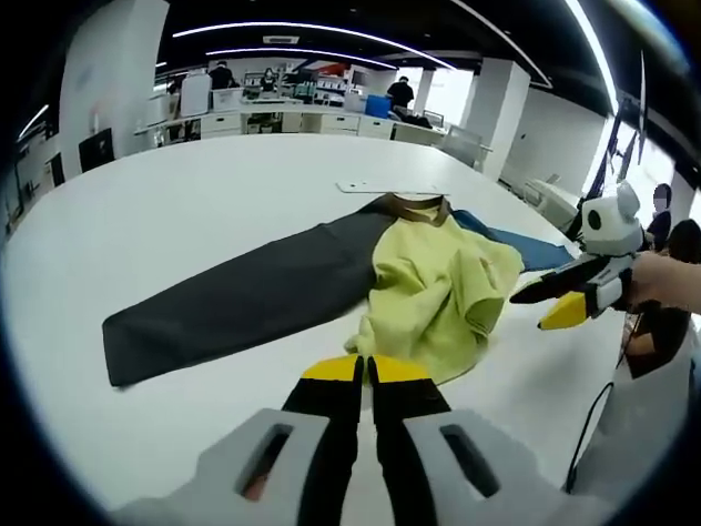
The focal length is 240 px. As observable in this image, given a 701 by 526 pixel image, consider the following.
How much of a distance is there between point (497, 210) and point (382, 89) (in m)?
6.675

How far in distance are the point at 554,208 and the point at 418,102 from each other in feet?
16.920

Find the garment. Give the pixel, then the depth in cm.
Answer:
[429,287], 21.6 cm

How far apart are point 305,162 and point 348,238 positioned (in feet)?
1.142

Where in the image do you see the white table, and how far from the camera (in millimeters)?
(196, 208), 331 millimeters

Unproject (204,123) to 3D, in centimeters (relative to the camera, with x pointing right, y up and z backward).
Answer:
(-129.9, 119.6, -148.0)

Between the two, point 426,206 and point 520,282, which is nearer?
point 520,282

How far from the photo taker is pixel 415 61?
4513mm

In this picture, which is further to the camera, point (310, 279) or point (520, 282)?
point (520, 282)

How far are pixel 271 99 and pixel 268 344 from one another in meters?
5.518

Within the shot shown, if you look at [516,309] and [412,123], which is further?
[412,123]

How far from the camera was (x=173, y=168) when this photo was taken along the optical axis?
0.466 m

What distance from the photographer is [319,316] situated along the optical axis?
0.216m

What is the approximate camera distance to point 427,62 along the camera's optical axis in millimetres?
4273

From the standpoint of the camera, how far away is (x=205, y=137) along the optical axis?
5.137 ft

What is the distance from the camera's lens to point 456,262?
0.226m

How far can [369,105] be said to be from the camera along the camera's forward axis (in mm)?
2208

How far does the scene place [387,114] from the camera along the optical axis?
2.252 meters

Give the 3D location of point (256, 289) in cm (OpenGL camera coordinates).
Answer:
(-9.7, -2.7, -22.7)
